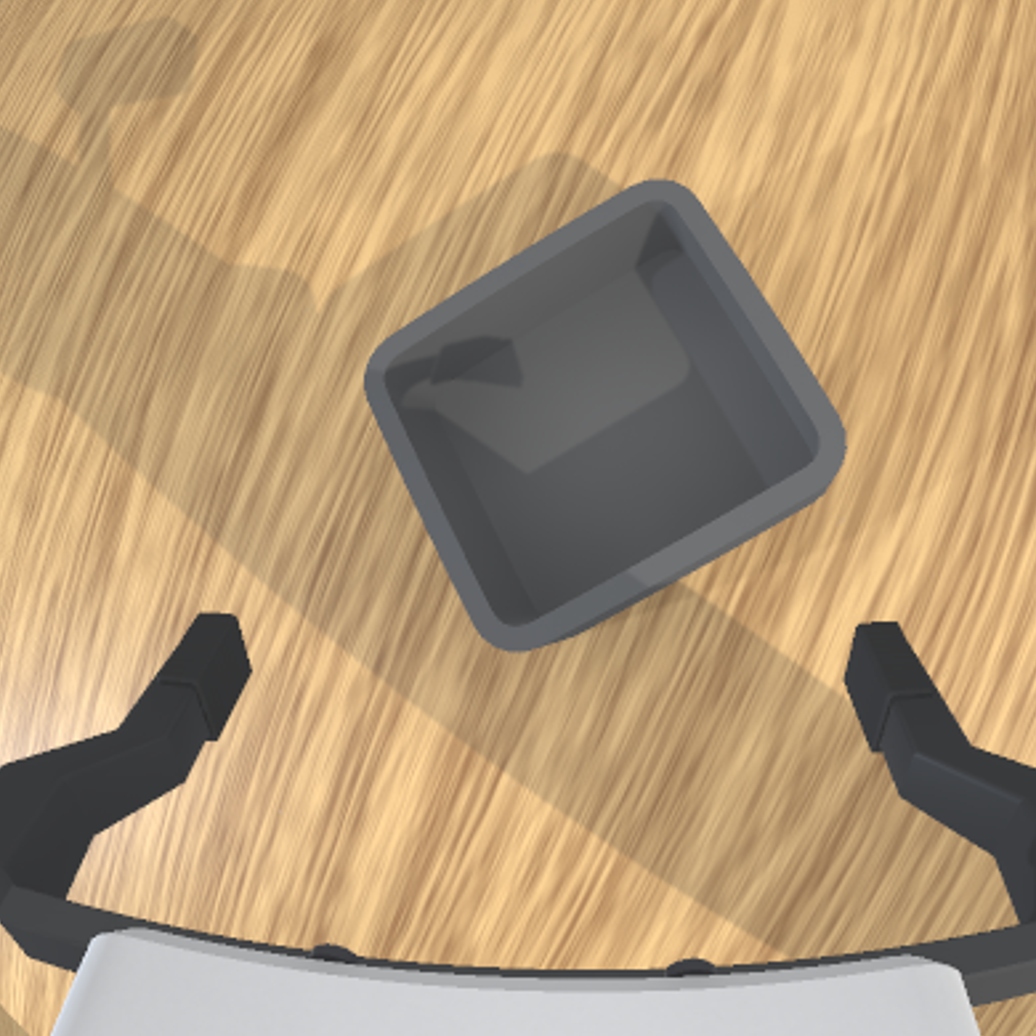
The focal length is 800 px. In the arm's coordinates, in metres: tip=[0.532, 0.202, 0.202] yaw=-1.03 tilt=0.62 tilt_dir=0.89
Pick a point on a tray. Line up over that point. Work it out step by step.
Tray: pixel (601, 418)
Going straight down, the gripper lands at: (649, 618)
Error right in the image: about -0.015 m
Error up in the image: about 0.060 m
Image right, in the arm's axes = (cos(yaw), sin(yaw)) = (cos(-1.03), sin(-1.03)) = (0.515, -0.857)
Image up, in the arm's axes = (-sin(yaw), cos(yaw)) = (0.857, 0.515)
Move = error right * image right + error up * image up = -0.015 * (0.515, -0.857) + 0.060 * (0.857, 0.515) = (0.044, 0.044) m
New position = tip + move = (0.532, 0.202) + (0.044, 0.044) = (0.576, 0.246) m
Length of the move = sqrt(0.044^2 + 0.044^2) = 0.062 m
Lined up before the move (within 0.02 m)? 0.062 >= 0.02, so no
